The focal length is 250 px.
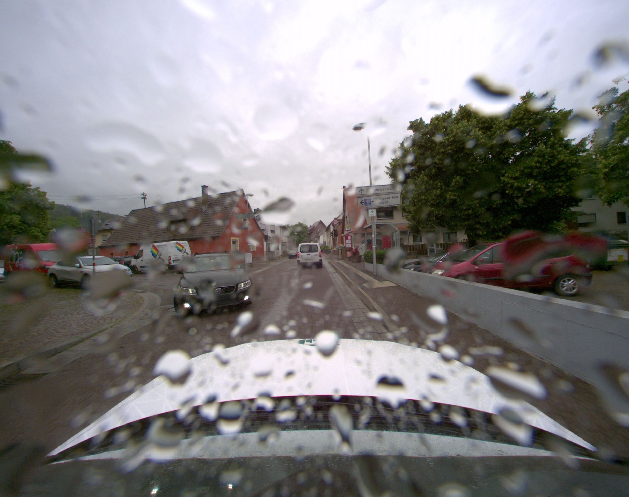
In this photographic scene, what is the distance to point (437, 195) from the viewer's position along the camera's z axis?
1291cm

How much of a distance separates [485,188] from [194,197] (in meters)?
28.1

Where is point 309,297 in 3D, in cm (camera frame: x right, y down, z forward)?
(-15, 140, 718)

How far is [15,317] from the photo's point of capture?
241 inches

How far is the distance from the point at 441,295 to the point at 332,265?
13.3 m

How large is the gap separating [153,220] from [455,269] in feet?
106

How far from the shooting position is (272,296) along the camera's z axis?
24.6ft

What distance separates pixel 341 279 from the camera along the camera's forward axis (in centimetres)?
1084

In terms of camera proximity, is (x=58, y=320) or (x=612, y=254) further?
(x=612, y=254)

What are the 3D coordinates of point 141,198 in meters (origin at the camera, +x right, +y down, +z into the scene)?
(-23.62, -6.70, 33.62)

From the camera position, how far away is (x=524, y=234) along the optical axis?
12.6 metres

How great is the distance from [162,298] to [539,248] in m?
12.6

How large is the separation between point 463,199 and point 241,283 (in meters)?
12.2

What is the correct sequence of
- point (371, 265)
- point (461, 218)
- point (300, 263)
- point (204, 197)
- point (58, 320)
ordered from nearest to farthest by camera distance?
point (58, 320) → point (371, 265) → point (461, 218) → point (300, 263) → point (204, 197)

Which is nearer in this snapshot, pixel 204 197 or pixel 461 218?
pixel 461 218

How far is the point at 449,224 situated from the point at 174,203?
1182 inches

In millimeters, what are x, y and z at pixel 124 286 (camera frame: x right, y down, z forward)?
(-9119, 1820, 11888)

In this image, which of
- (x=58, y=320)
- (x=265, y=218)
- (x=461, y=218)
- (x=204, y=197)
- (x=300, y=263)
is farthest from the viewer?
(x=265, y=218)

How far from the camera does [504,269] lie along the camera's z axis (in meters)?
7.05

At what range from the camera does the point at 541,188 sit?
1071 centimetres

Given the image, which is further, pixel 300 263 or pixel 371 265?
pixel 300 263

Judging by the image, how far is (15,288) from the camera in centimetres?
1281

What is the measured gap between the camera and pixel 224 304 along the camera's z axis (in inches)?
229
